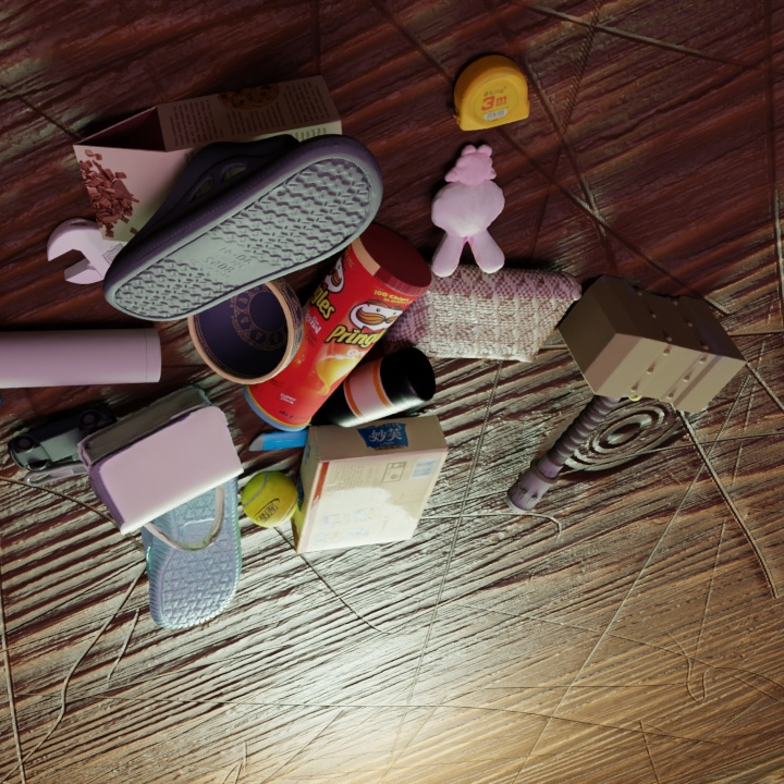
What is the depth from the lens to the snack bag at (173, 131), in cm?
82.2
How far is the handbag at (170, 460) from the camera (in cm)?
105.9
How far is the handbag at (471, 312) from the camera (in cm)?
104.0
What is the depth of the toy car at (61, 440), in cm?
103.0
